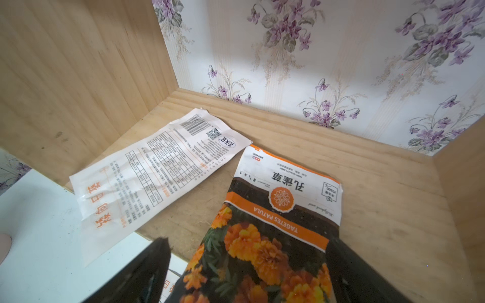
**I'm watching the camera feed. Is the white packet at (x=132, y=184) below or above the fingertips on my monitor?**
above

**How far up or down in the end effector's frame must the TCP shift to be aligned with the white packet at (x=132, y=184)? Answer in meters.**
down 0.021

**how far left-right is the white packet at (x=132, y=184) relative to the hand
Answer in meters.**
left 0.118

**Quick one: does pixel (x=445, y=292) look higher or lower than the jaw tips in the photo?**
lower

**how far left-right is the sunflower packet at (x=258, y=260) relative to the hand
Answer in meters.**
right 0.011

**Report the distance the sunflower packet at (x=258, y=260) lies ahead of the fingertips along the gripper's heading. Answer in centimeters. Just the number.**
2.1

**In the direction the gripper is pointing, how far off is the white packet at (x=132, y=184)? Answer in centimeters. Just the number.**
8.1

